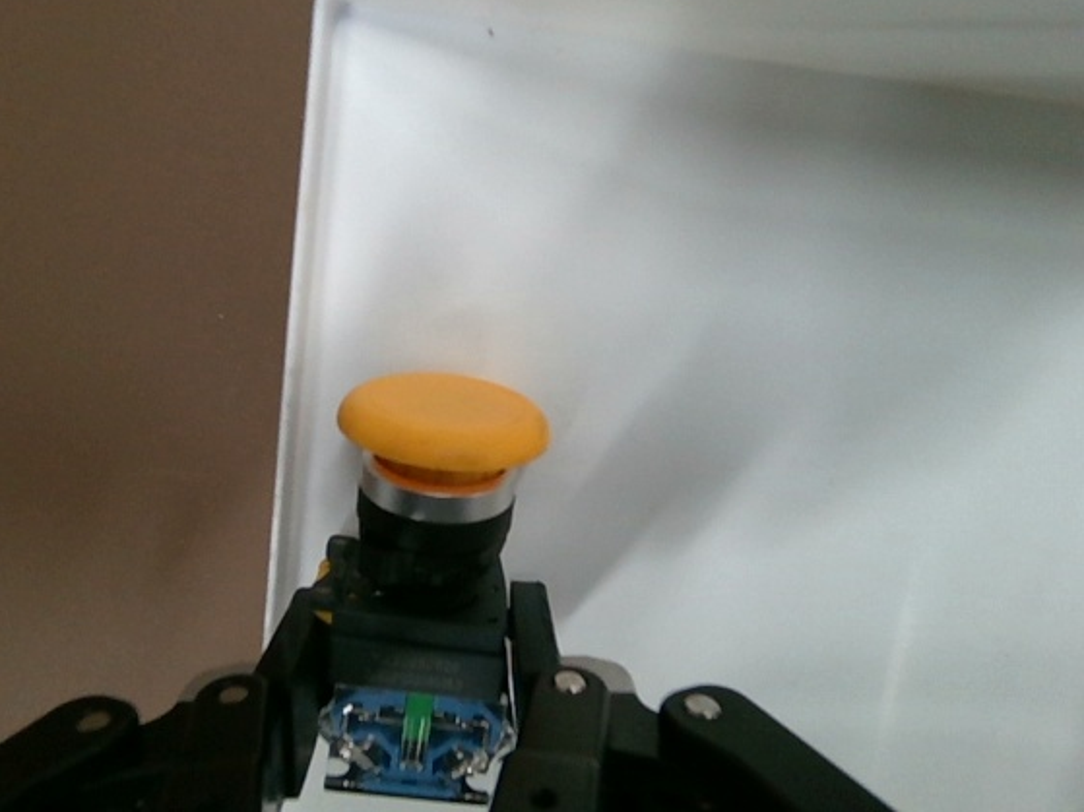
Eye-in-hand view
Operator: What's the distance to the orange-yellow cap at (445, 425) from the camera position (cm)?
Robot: It's 13.8 cm away.
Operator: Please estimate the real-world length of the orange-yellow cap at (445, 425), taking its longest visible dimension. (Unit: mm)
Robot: Roughly 39 mm at its longest.
